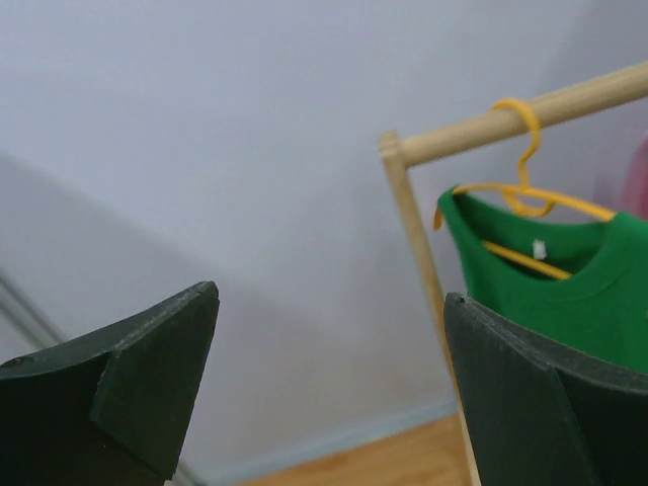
[request] Depth ordering question: the surface at (229, 286) in front of the surface at (487, 296) relative to the camera? Return JSON.
[reply] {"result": false}
[request] Which sits in front relative to the camera, the surface at (481, 465) or the surface at (28, 137)? Return JSON.
[reply] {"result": "surface at (481, 465)"}
[request] How far into the scene is the surface at (199, 414), counting from the camera? (in mm) Return JSON.
[reply] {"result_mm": 733}
[request] What's the range from the camera to the surface at (484, 358)? (in mm) Return JSON.
[reply] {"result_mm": 108}
[request] Tell me the distance from the viewpoint to the surface at (347, 244). (in mm) Return JSON.
[reply] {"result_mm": 601}
